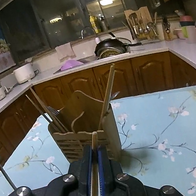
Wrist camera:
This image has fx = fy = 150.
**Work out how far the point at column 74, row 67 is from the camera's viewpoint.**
Approximately 144.2 cm.

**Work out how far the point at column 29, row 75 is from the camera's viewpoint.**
Approximately 176.6 cm.

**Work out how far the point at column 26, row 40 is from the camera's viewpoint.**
Approximately 203.3 cm.

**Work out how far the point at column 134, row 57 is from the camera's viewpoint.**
Approximately 123.8 cm.

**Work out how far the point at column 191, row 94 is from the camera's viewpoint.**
Approximately 49.9 cm.

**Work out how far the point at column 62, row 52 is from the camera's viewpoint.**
Approximately 186.5 cm.

